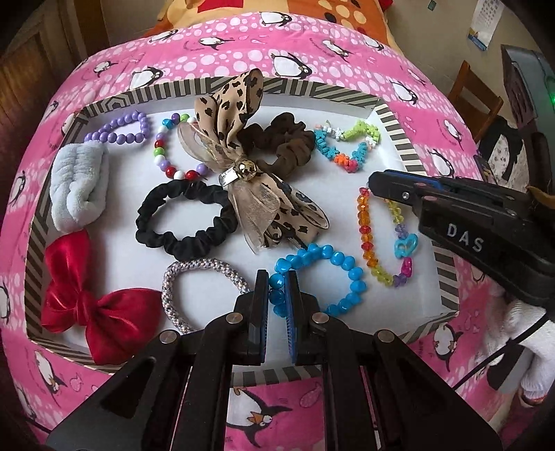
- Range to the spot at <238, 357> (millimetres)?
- approximately 67 millimetres
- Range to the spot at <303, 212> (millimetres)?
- approximately 129 millimetres
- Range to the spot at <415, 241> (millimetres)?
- approximately 153 millimetres
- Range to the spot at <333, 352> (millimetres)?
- approximately 61 millimetres
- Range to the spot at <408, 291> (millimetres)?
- approximately 148 millimetres
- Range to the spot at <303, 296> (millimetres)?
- approximately 98 millimetres
